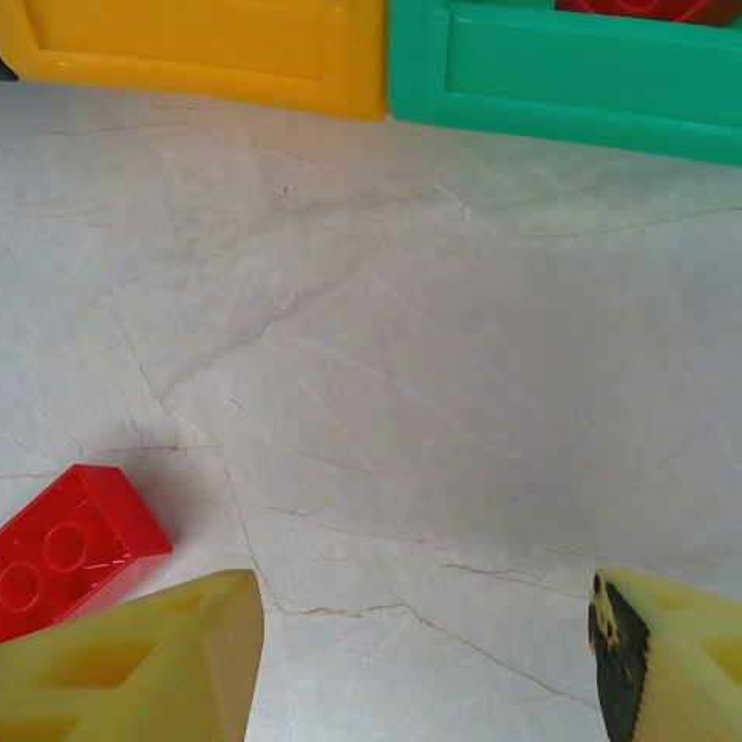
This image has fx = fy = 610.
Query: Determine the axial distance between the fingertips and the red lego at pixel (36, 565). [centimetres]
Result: about 5.3 centimetres
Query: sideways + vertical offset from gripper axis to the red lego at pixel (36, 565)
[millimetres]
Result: left by 102 millimetres, then down by 44 millimetres
